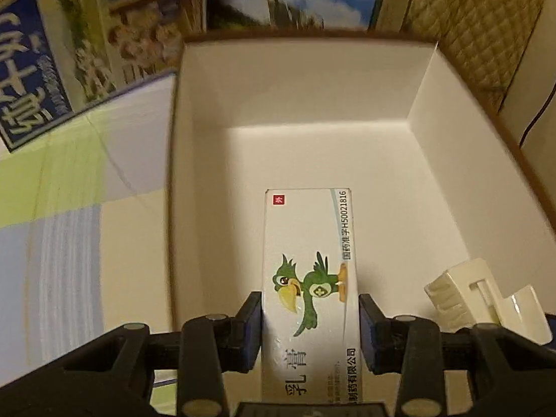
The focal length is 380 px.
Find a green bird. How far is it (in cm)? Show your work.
Location: (317, 285)
Edge pixels: (280, 299), (345, 272)
Span in pixels = √((345 - 280)² + (299 - 272)²) = 70 px
True span ≈ 2.7 cm
Distance from the camera = focal length · true span / span in pixels = 380 · 2.7 / 70 = 14.7 cm
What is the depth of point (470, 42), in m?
0.596
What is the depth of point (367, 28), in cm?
34.4
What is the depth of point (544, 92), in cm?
64.8
